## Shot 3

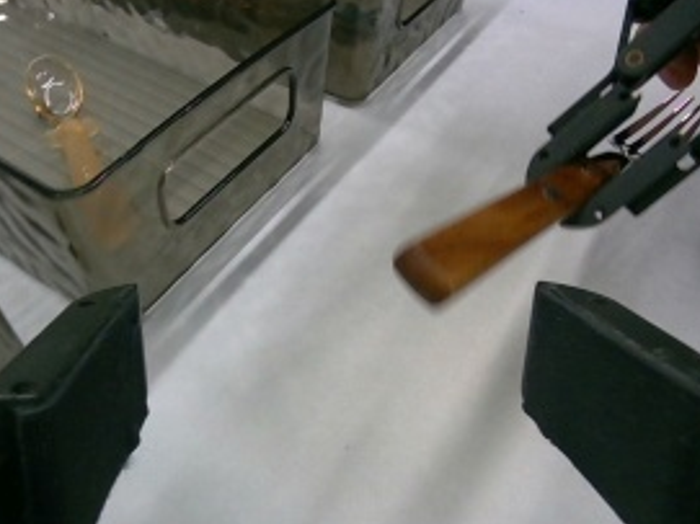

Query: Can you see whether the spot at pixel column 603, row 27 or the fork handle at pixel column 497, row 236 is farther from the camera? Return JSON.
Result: {"estimate": "spot at pixel column 603, row 27"}
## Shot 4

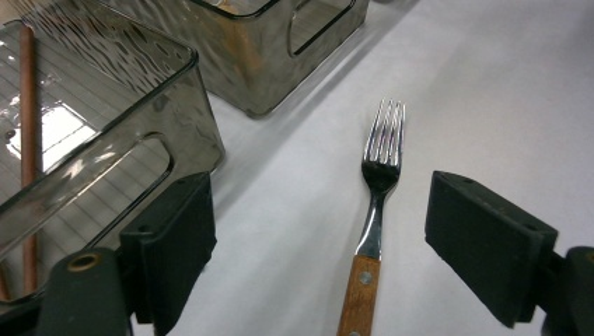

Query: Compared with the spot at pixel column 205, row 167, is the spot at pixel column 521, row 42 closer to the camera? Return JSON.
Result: {"estimate": false}
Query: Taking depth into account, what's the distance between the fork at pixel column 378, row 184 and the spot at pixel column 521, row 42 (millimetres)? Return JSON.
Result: {"estimate_mm": 201}
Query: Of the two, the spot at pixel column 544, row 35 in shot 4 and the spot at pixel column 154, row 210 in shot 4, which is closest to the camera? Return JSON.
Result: {"estimate": "spot at pixel column 154, row 210 in shot 4"}
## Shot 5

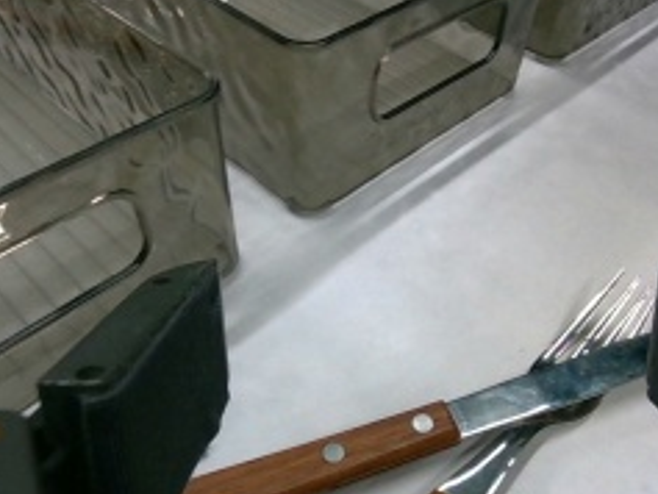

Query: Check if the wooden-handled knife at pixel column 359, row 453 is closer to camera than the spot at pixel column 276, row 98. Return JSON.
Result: {"estimate": true}
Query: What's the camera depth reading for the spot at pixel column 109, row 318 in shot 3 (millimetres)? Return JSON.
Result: {"estimate_mm": 82}
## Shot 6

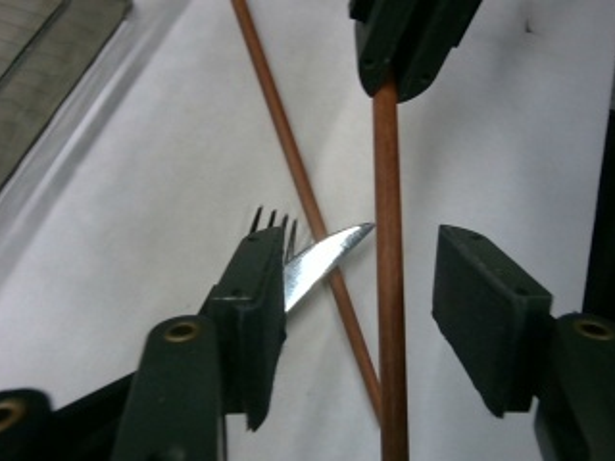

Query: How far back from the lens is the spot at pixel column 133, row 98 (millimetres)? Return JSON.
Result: {"estimate_mm": 201}
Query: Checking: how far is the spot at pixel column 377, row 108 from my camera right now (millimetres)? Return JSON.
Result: {"estimate_mm": 125}
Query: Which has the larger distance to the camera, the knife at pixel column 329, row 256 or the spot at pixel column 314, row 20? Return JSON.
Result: {"estimate": "spot at pixel column 314, row 20"}
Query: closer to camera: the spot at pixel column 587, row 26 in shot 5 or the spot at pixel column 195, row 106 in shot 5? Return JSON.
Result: {"estimate": "spot at pixel column 195, row 106 in shot 5"}
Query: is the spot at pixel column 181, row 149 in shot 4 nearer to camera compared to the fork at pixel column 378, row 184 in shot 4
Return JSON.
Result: {"estimate": true}
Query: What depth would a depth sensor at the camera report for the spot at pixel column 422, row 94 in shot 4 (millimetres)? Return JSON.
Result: {"estimate_mm": 225}
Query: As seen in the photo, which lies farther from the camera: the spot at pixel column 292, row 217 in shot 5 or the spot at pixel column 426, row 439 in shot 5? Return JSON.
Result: {"estimate": "spot at pixel column 292, row 217 in shot 5"}
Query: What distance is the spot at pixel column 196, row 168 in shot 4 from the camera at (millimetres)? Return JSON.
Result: {"estimate_mm": 173}
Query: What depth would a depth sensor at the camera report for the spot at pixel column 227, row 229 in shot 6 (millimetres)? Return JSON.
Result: {"estimate_mm": 174}
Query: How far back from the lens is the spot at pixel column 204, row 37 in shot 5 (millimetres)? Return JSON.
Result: {"estimate_mm": 227}
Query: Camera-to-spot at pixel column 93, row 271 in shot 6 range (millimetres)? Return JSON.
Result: {"estimate_mm": 169}
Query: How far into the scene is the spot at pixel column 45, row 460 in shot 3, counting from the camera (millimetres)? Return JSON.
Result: {"estimate_mm": 62}
